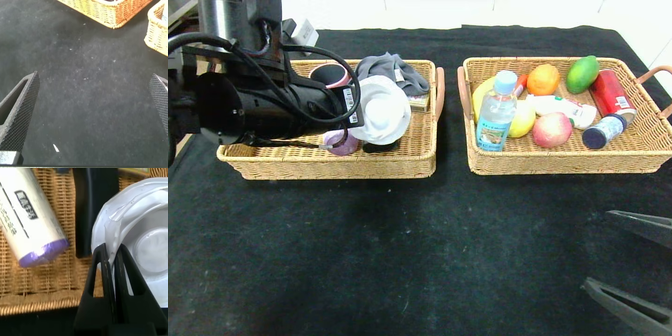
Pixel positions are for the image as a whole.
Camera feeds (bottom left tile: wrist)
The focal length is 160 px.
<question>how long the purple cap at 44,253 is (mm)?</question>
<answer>I'd put the purple cap at 44,253 at 60 mm.</answer>
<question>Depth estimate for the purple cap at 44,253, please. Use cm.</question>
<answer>The camera is 16.6 cm from the purple cap at 44,253.</answer>
